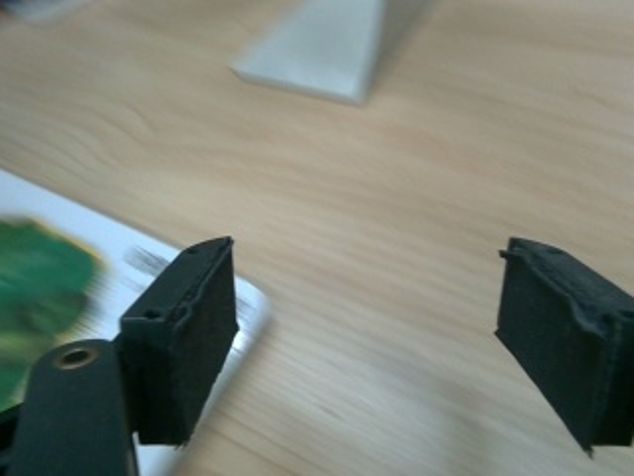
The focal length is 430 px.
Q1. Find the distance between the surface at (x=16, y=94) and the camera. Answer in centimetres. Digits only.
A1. 26.3

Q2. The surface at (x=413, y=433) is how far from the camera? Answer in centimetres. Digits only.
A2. 12.7

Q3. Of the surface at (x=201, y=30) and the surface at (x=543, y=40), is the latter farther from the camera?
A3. no

